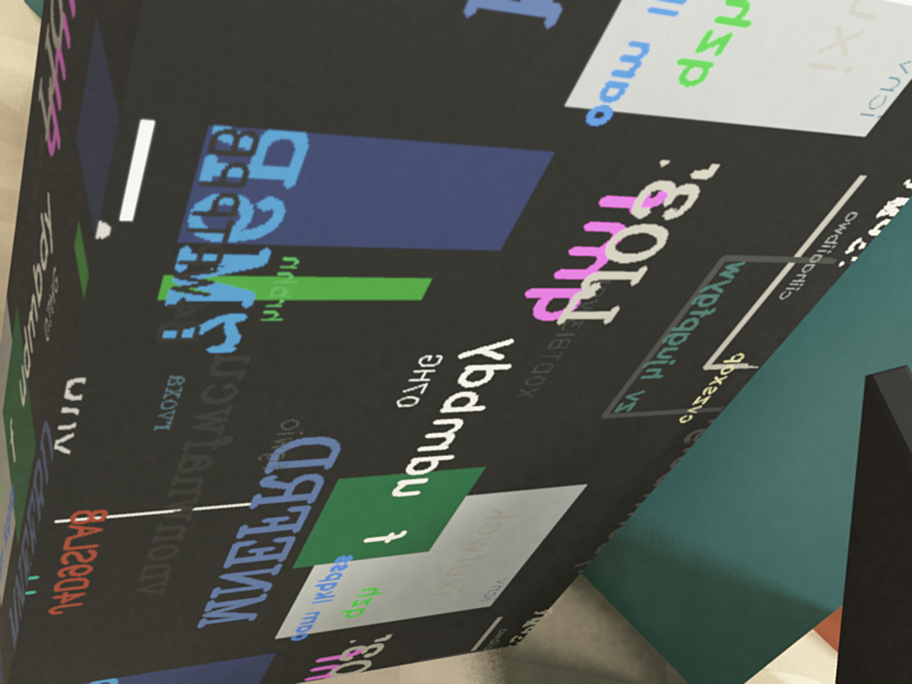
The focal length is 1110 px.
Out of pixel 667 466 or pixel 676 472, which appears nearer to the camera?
pixel 667 466

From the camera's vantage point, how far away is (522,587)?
30.6 centimetres

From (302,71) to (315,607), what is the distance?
164 mm

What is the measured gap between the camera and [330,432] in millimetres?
212

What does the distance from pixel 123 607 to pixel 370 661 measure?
0.304 ft

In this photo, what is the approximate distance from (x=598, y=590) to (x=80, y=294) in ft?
0.804

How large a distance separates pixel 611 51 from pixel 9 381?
5.97 inches

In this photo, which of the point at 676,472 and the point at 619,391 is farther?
the point at 676,472

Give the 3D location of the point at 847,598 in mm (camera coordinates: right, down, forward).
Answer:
(99, 65, 282)

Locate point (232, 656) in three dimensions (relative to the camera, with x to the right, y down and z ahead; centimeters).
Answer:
(-5.6, 7.9, 27.9)

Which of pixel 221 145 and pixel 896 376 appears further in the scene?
pixel 896 376

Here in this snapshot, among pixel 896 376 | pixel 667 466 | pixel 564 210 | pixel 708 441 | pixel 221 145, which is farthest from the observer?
pixel 708 441

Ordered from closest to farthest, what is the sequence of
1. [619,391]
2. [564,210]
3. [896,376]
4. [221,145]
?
[221,145] → [564,210] → [896,376] → [619,391]

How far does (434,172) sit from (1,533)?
15.4 centimetres

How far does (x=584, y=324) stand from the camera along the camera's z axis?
0.211 meters

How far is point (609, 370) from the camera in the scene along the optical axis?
0.227 metres

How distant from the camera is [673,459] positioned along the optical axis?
0.272 metres

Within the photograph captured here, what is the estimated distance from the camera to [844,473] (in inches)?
11.46

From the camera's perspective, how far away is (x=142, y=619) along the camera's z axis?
24.7 cm

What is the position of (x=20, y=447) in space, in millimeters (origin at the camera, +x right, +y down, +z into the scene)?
(-88, 21, 224)

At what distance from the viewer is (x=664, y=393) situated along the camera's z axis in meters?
0.243

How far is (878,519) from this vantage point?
229 mm

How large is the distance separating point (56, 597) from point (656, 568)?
0.619 feet
